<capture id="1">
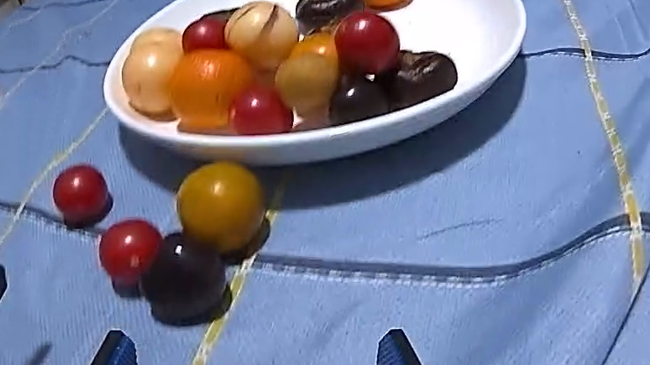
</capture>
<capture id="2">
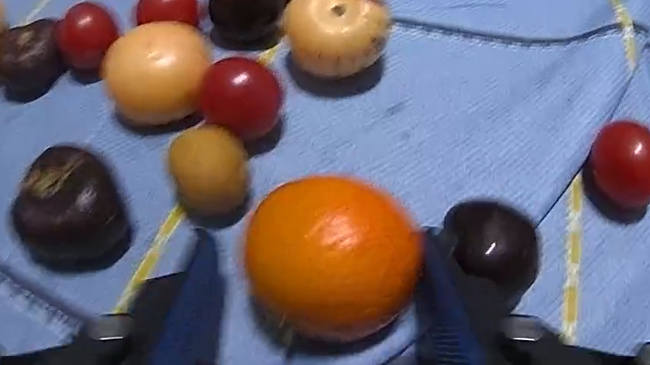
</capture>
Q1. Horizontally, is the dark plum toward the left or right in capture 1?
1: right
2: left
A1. 2

